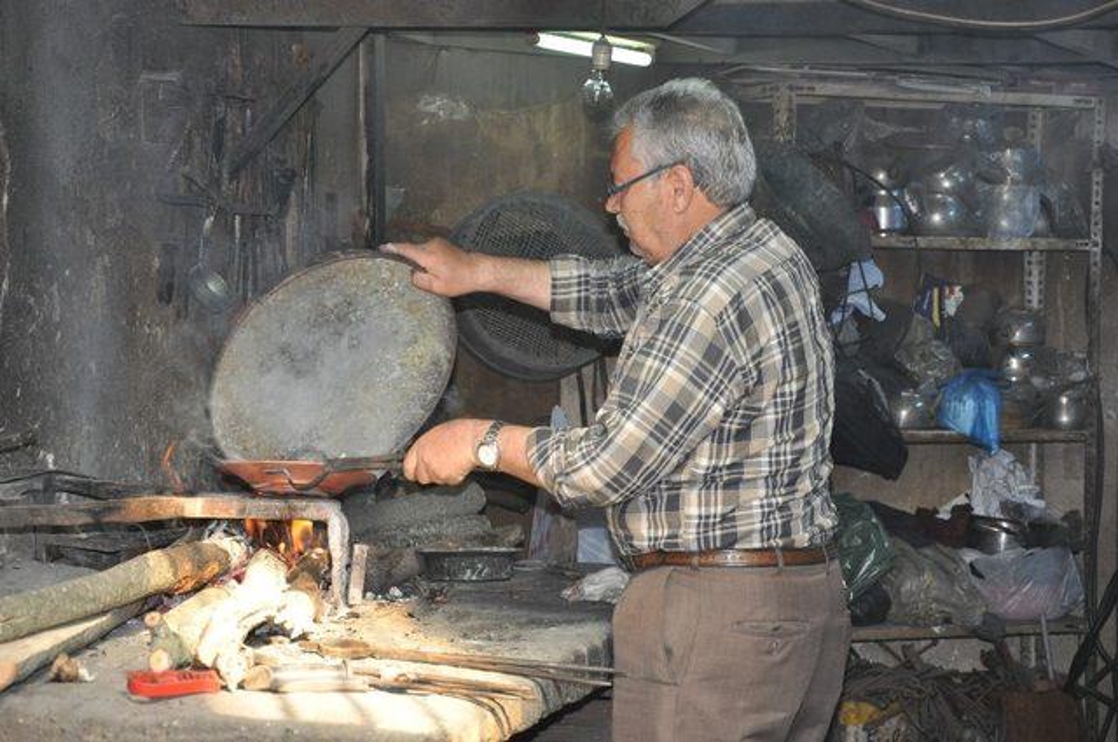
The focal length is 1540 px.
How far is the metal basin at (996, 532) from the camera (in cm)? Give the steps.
Edge pixels: (968, 534), (1024, 541)
Actual size across the line of sight ≈ 24.8 cm
Size in the image = √((1024 − 968)² + (541 − 534)²) = 56 px
Depth = focal length × actual size ÷ size in the image = 1540 × 24.8 ÷ 56 = 682.0 cm
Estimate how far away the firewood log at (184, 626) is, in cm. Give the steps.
Edge pixels: (147, 667), (233, 585)
Actual size across the line of sight ≈ 25.9 cm
Size in the image = √((233 − 147)² + (667 − 585)²) = 119 px
Depth = focal length × actual size ÷ size in the image = 1540 × 25.9 ÷ 119 = 335.2 cm
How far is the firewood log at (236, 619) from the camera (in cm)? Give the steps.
Edge pixels: (275, 554), (213, 670)
Actual size across the line of sight ≈ 30.1 cm
Size in the image = √((275 − 213)² + (670 − 554)²) = 132 px
Depth = focal length × actual size ÷ size in the image = 1540 × 30.1 ÷ 132 = 351.2 cm
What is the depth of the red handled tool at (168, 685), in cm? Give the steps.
Edge pixels: (126, 685), (222, 683)
Actual size across the line of sight ≈ 20.1 cm
Size in the image = √((222 − 126)² + (685 − 683)²) = 96 px
Depth = focal length × actual size ÷ size in the image = 1540 × 20.1 ÷ 96 = 322.4 cm
